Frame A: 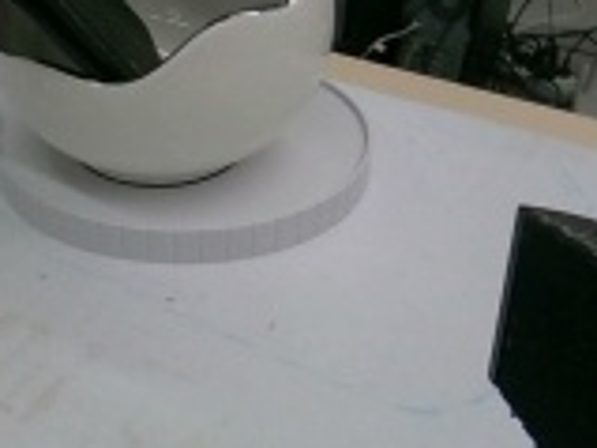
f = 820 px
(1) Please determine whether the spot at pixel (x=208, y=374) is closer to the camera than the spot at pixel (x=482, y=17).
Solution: yes
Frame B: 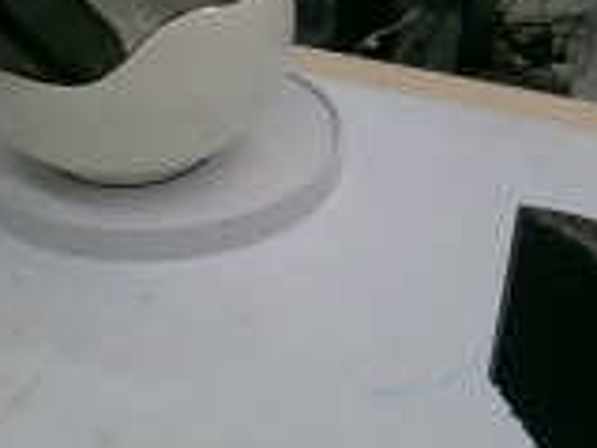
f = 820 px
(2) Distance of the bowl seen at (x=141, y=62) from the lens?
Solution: 10.7 in
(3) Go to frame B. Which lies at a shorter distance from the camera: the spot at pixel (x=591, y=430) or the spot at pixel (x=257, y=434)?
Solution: the spot at pixel (x=591, y=430)
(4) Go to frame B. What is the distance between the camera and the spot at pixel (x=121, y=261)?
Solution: 12.1 in
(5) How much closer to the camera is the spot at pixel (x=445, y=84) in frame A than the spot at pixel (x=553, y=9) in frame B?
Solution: 66.6 in
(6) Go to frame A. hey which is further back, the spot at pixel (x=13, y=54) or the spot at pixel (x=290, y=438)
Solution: the spot at pixel (x=13, y=54)
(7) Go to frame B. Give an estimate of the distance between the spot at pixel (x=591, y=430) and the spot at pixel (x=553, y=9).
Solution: 87.8 in
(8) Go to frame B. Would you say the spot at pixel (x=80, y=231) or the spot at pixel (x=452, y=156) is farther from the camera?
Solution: the spot at pixel (x=452, y=156)
